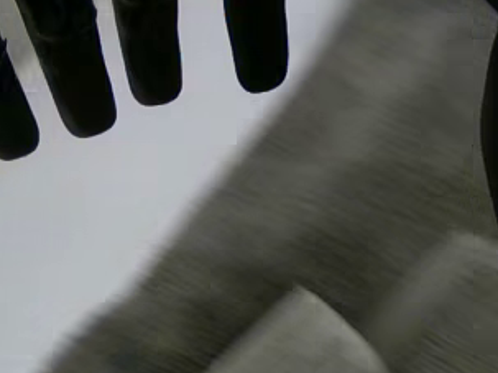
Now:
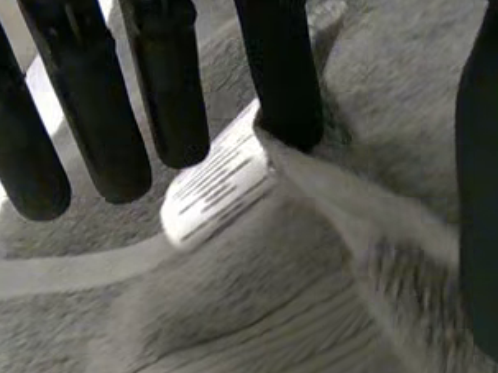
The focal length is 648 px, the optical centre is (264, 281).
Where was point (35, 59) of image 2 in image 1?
out of view
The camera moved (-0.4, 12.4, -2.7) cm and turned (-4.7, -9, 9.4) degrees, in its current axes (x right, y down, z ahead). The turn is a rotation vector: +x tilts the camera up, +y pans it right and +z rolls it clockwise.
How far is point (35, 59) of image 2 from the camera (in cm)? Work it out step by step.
In image 1: out of view, so can't triangulate
Depth ≈ 69.5 cm
